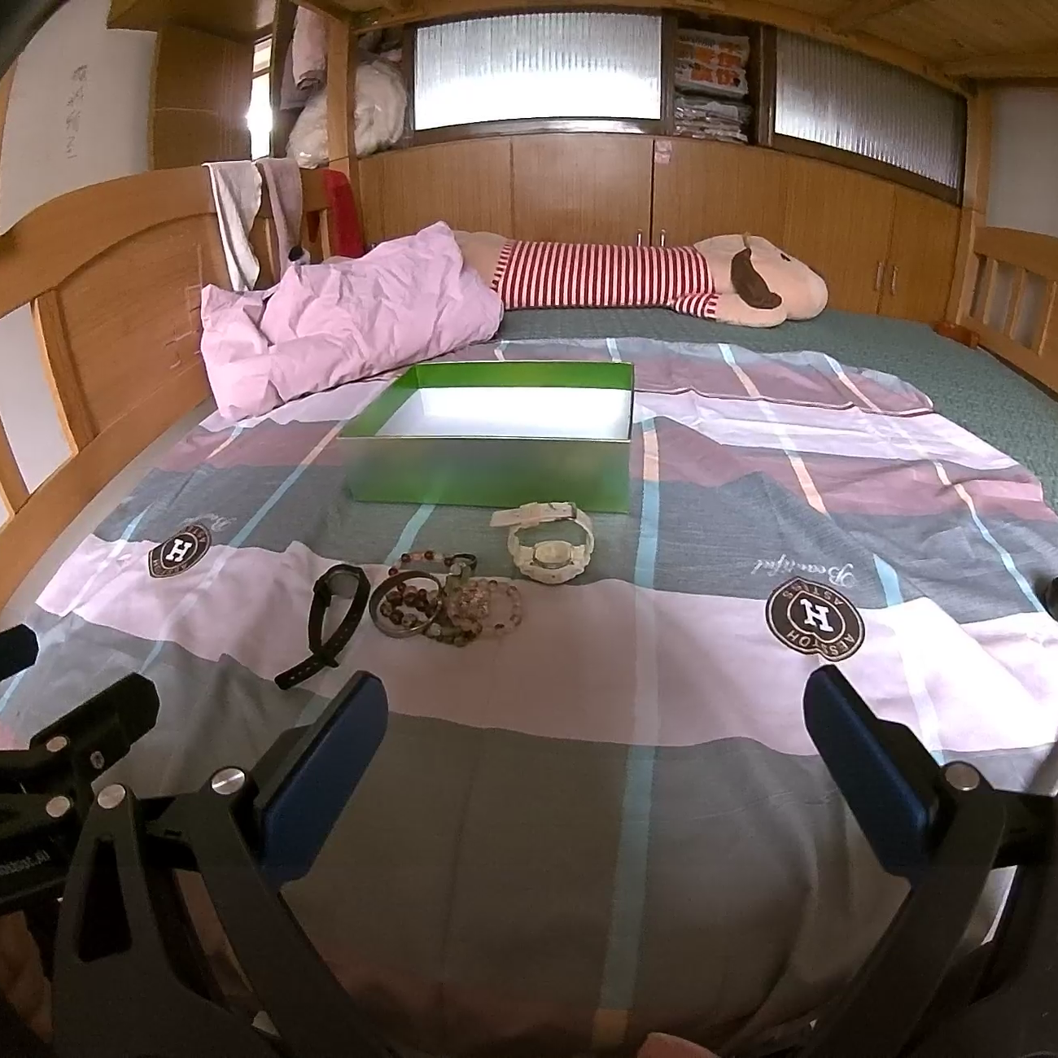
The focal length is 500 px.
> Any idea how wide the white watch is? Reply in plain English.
Side to side, the width of the white watch is about 6.4 cm.
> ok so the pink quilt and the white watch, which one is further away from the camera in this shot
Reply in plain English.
Checking the pink quilt against the white watch, the farther from the camera turns out to be the pink quilt.
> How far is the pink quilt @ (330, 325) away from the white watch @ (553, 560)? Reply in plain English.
The pink quilt @ (330, 325) and the white watch @ (553, 560) sit about 61.9 cm from each other.
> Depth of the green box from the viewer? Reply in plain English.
From the viewpoint of this photo, the green box is 40.7 cm away.
